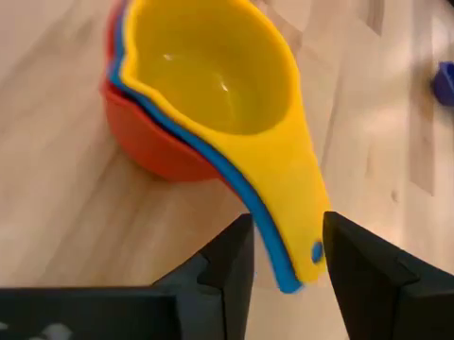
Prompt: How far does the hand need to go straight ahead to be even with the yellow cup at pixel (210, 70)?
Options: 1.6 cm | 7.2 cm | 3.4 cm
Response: 7.2 cm

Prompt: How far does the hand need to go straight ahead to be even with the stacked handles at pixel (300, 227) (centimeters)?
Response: 1.4 cm

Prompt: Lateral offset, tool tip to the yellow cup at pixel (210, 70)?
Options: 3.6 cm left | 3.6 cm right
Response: 3.6 cm left

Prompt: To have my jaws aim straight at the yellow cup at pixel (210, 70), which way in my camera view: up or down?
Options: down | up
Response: up

